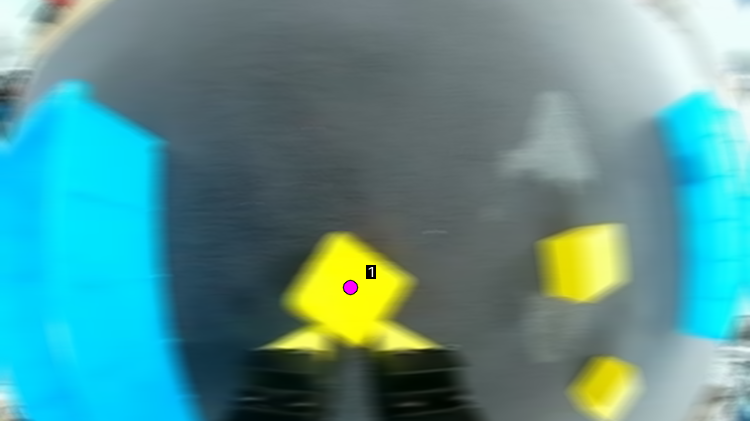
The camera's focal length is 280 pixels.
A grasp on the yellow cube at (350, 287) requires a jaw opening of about 0.035 metres.
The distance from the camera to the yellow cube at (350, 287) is 0.101 metres.
